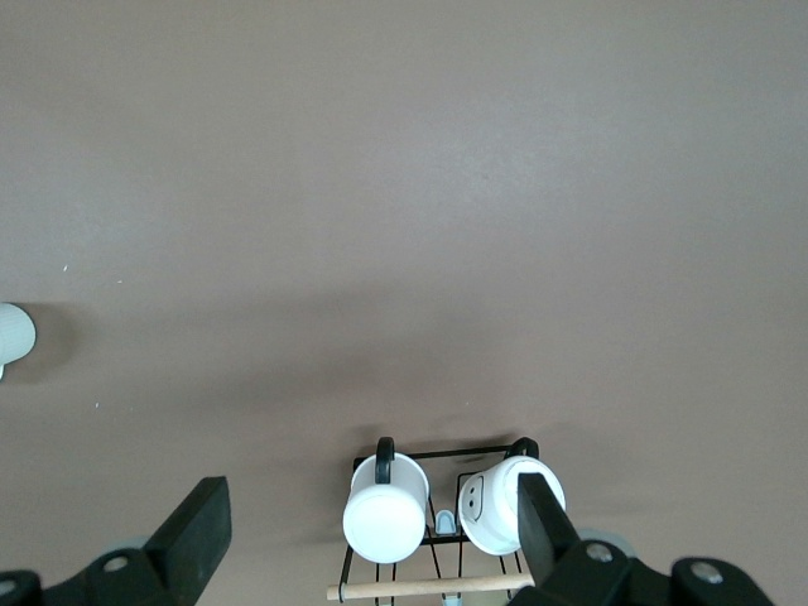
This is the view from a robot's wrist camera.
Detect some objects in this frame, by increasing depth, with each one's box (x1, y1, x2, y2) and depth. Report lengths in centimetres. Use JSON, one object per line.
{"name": "white mug", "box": [343, 438, 429, 564], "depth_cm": 50.3}
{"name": "white mug", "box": [458, 438, 566, 556], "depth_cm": 51.3}
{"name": "white mug", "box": [0, 303, 35, 379], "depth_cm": 60.2}

